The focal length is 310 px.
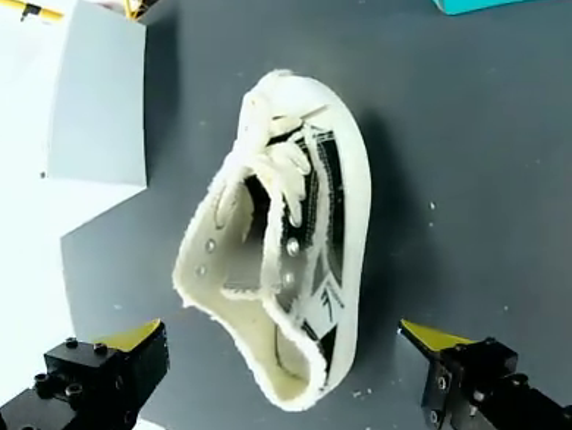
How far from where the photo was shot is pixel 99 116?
32.2cm

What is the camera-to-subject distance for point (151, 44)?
0.397 m

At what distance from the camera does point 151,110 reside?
37.9 cm

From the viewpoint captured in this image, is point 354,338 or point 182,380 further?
point 182,380

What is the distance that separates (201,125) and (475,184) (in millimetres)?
278

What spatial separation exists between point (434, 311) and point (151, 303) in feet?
1.097

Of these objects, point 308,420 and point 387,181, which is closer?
point 387,181

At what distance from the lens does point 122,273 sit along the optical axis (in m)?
0.407

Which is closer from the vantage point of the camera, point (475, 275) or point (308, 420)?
point (475, 275)

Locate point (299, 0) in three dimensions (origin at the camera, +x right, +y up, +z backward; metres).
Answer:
(0.015, 0.224, -0.268)

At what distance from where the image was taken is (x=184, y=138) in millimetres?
341

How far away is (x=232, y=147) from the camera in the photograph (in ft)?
0.994

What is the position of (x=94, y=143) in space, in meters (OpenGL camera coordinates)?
(-0.230, 0.087, -0.314)

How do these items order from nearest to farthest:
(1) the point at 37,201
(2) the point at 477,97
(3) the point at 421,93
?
1. (2) the point at 477,97
2. (3) the point at 421,93
3. (1) the point at 37,201

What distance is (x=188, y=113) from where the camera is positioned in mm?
339

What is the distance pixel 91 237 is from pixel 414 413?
1.748ft

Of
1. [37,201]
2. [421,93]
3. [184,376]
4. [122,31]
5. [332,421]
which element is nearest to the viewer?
[421,93]

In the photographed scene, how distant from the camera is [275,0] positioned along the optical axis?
283 millimetres

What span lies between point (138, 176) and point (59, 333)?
1133 millimetres

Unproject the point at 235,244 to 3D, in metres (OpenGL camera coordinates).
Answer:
(-0.037, -0.021, -0.222)

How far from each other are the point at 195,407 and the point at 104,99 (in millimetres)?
417

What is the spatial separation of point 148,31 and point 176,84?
0.166m

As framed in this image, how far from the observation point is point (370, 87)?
0.765 ft
